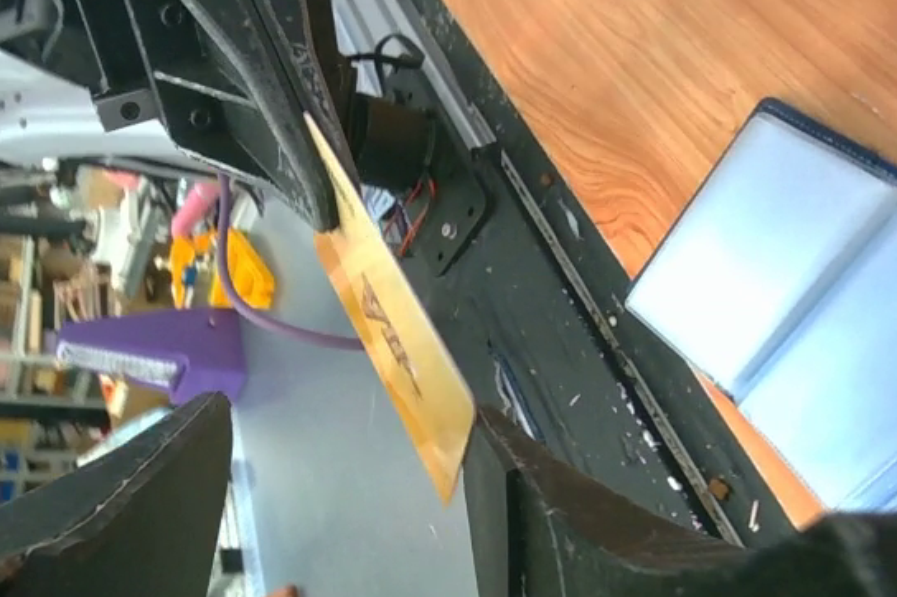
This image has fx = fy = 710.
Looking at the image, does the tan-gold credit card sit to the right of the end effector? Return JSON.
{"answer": true}
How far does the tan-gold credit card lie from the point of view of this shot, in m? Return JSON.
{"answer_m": 0.153}
